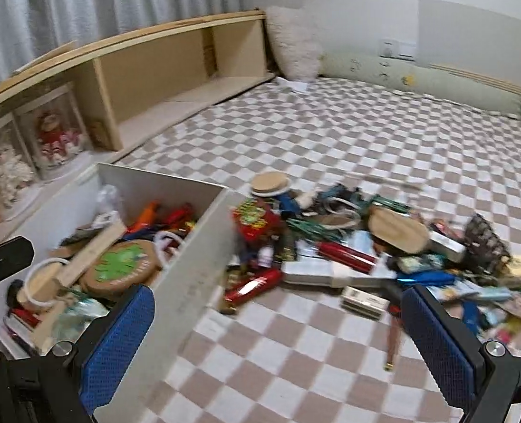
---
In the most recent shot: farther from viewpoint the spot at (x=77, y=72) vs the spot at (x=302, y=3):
The spot at (x=302, y=3).
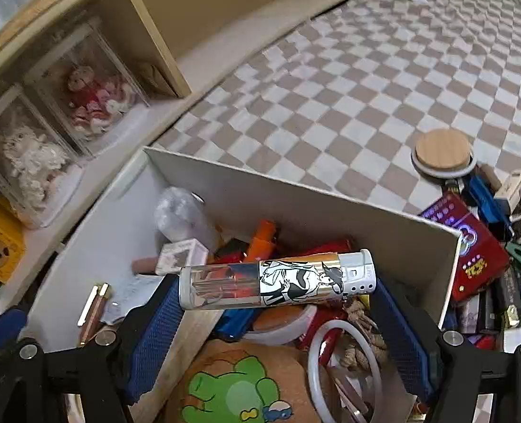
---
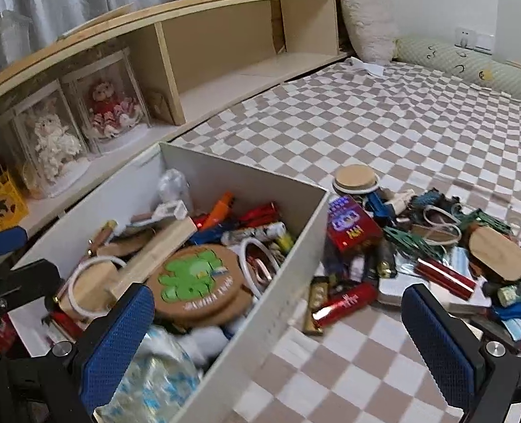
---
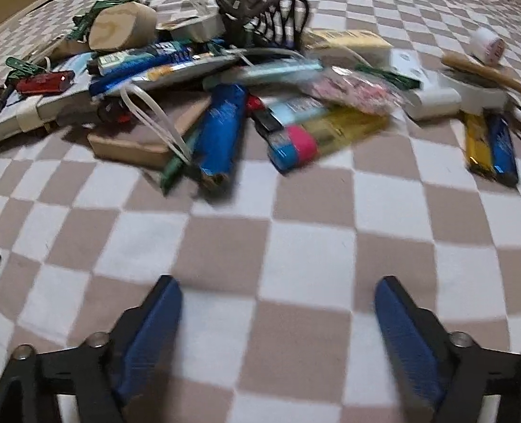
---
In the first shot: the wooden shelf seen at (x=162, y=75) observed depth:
977 mm.
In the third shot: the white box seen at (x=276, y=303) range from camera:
245 mm.
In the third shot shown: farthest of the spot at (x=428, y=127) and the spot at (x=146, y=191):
The spot at (x=428, y=127).
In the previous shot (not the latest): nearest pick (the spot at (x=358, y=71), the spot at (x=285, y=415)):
The spot at (x=285, y=415).
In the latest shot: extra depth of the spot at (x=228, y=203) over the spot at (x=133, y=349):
72 mm.
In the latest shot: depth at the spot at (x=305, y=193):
143 mm.
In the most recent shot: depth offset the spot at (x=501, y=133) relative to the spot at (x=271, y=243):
26 mm.
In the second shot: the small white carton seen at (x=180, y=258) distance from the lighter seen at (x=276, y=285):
150 mm.
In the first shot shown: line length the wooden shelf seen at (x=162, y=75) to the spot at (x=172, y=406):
1053 mm.
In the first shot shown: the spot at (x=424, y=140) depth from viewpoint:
661 mm.
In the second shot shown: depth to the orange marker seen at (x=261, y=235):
227 mm.
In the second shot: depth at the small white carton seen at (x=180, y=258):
238 mm.
